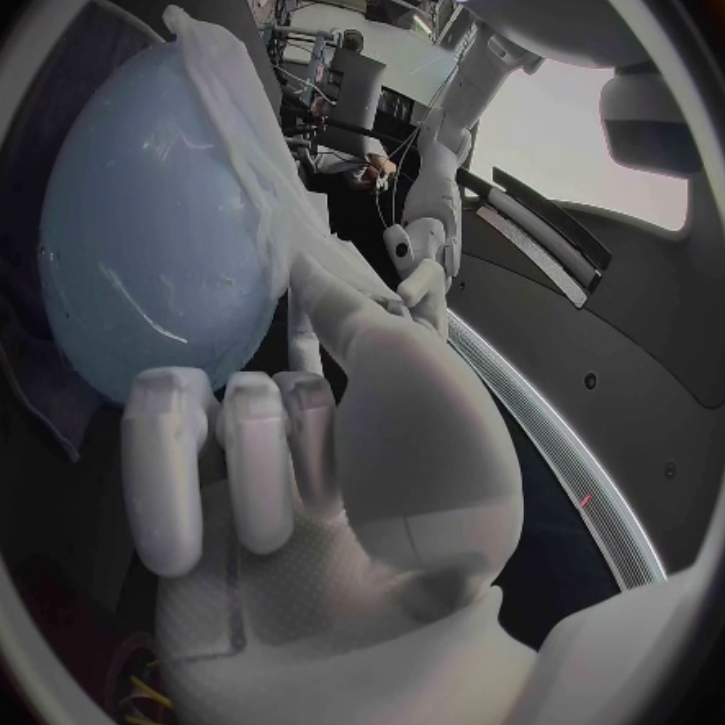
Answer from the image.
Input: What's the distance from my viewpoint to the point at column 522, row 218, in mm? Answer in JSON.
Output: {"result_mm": 444}
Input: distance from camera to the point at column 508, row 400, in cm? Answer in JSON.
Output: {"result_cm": 138.9}
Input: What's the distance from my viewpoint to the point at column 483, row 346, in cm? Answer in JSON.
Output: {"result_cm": 163.0}
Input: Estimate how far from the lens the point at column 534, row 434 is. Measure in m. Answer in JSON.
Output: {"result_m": 1.172}
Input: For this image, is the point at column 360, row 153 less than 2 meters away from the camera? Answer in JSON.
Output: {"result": true}
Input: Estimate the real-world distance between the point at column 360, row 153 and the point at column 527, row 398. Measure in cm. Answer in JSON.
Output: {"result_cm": 166.2}
